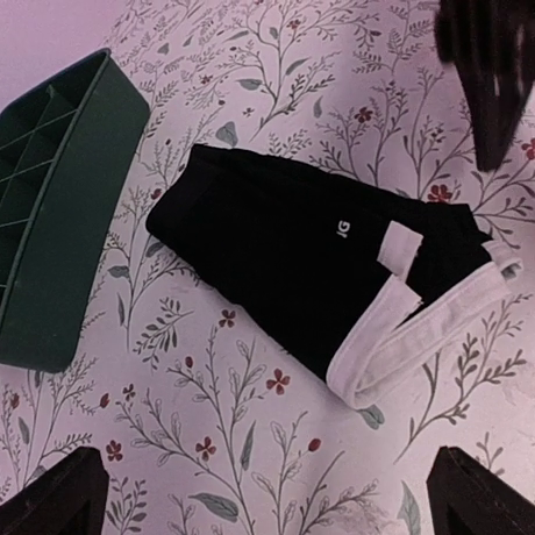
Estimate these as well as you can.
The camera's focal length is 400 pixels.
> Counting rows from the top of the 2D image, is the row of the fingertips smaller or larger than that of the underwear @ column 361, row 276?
Larger
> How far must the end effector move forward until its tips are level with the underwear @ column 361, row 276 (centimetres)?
12.0 cm
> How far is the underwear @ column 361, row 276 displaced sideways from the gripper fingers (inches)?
Right 1.9 in
